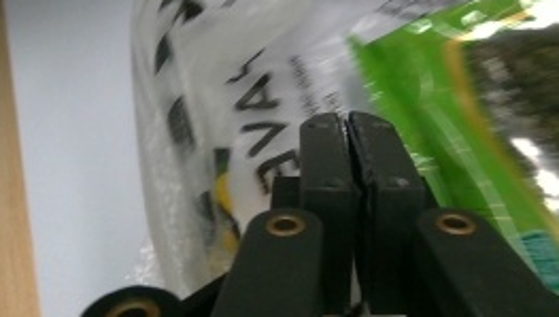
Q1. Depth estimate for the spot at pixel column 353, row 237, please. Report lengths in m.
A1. 0.080 meters

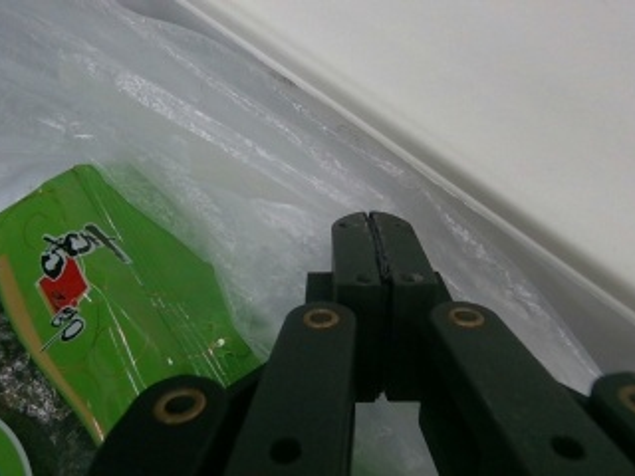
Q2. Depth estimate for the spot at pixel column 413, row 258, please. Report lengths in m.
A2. 0.083 meters

